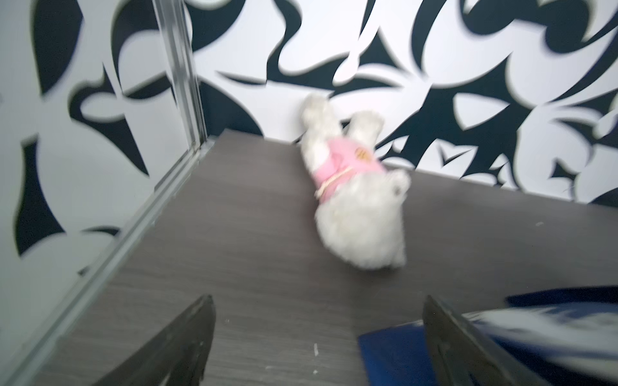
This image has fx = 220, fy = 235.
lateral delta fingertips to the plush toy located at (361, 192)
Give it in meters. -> From here, 0.058 metres right.
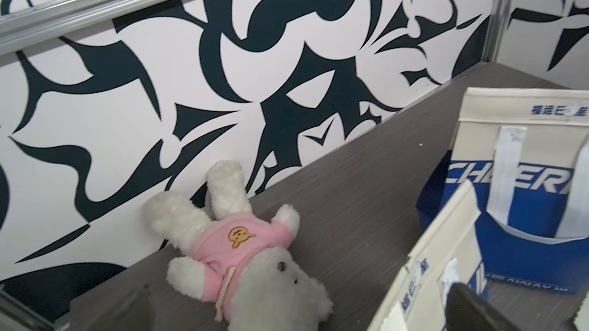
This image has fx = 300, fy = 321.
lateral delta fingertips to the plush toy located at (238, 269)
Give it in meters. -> From here, 0.072 metres left.
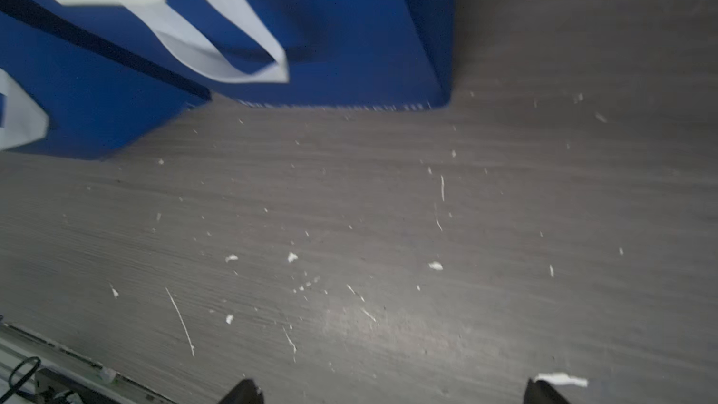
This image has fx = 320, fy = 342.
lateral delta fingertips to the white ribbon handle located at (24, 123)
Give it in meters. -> From here, 0.310 metres left.
